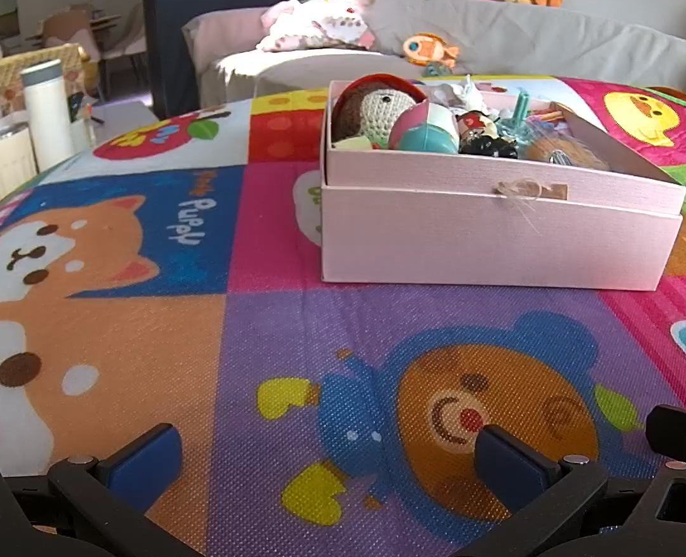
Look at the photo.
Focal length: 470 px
- Which is farther out, the spot at (x=221, y=322) or the spot at (x=214, y=74)?
- the spot at (x=214, y=74)
- Which is farther out, the spot at (x=588, y=445) or the spot at (x=514, y=180)?
- the spot at (x=514, y=180)
- Which is farther out, the spot at (x=455, y=64) or the spot at (x=536, y=236)?
- the spot at (x=455, y=64)
- What is the depth value of the spot at (x=122, y=175)?
- 35.5 centimeters
- Next, the distance between the spot at (x=122, y=175) and the spot at (x=455, y=64).
- 136.5 centimeters
- Any idea how far the spot at (x=536, y=236) is from the spot at (x=221, y=322)?
- 15.4 centimeters
